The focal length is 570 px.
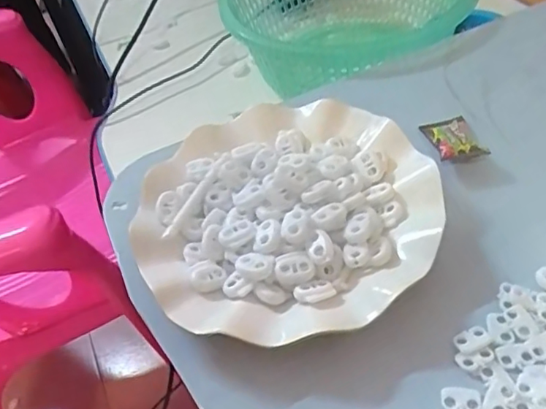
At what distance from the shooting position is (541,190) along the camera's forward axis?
1.180ft

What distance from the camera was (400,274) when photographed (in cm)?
30.7

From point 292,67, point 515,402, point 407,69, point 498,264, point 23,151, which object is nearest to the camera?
point 515,402

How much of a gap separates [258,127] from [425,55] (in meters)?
0.16

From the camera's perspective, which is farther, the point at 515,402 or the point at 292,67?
the point at 292,67

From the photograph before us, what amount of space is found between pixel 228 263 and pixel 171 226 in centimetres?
4.3

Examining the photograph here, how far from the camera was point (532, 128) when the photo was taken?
400 millimetres

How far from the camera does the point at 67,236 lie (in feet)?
1.87

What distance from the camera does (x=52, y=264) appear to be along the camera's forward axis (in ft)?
1.83

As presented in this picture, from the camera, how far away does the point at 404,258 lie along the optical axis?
31.4 cm

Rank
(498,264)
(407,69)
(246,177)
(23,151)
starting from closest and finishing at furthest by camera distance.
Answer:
(498,264) < (246,177) < (407,69) < (23,151)

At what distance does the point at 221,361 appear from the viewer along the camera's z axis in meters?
0.30

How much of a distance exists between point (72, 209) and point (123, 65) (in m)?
0.44

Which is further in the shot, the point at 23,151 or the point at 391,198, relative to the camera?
the point at 23,151

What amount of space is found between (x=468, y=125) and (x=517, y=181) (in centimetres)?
5.6

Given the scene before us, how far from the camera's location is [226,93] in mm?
644

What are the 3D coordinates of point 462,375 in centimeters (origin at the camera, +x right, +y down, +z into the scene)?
(9.3, 8.5, 28.2)

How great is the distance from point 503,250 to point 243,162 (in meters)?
0.17

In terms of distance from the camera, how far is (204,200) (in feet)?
1.19

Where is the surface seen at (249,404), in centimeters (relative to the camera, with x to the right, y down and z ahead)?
(-1.2, 10.1, 28.9)

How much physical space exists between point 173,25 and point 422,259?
0.55 meters

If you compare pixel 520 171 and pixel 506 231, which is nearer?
pixel 506 231

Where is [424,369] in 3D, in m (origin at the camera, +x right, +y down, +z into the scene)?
(0.076, 0.083, 0.285)
